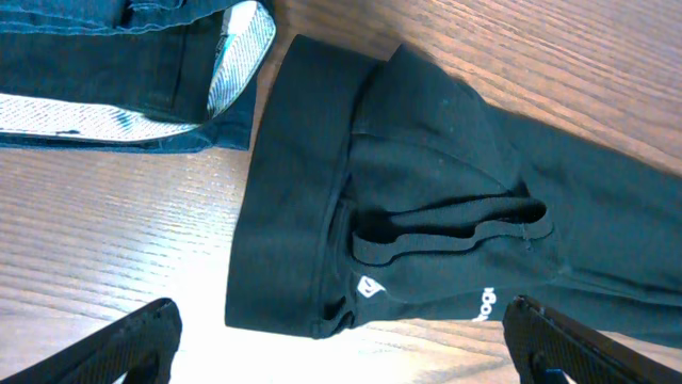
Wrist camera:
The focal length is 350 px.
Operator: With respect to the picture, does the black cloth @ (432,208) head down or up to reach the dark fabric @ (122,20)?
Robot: Up
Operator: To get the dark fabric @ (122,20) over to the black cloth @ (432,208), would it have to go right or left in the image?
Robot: Right
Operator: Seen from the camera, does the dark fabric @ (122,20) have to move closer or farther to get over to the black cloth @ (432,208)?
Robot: Farther
